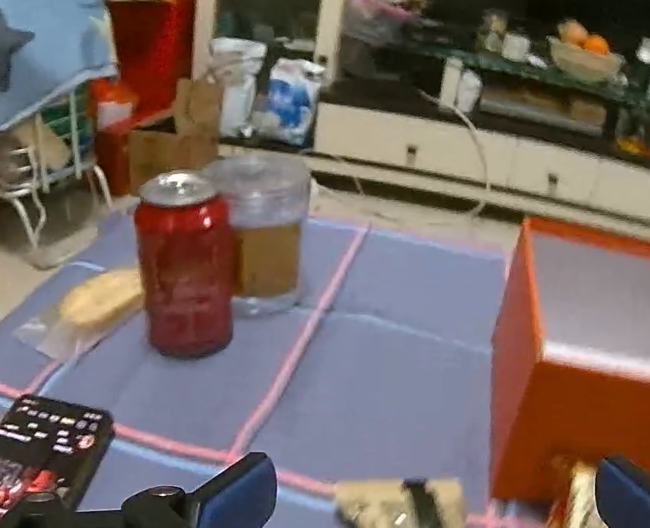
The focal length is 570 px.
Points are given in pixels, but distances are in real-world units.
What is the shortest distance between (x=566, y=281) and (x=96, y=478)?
13.46 inches

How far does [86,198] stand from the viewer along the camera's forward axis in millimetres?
1426

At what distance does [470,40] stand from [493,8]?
0.19 m

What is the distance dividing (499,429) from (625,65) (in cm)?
155.1

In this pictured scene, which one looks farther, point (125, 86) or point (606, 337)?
point (125, 86)

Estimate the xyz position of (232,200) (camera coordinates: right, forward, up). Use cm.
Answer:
(-6.5, 39.2, 4.4)

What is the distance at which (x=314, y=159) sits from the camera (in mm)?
1647

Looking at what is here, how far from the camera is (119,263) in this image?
0.49m

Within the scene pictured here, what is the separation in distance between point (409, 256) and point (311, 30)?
1339 mm

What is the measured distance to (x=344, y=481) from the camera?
30.0 cm

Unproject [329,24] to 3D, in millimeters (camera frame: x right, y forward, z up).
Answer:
(-11, 1588, 705)

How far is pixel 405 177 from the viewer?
5.216 feet

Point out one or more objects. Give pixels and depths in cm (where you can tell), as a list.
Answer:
- blue checked cloth (352, 337): 41.9 cm
- phone (11, 490)
- clear jar (264, 234)
- red can (185, 265): 35.5 cm

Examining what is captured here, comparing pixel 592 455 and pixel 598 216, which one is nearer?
pixel 592 455

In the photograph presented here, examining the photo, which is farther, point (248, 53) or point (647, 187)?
point (248, 53)

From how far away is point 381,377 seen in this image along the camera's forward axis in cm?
38.1

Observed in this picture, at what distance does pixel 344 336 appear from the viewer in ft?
1.38

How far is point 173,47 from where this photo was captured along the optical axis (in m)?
1.66
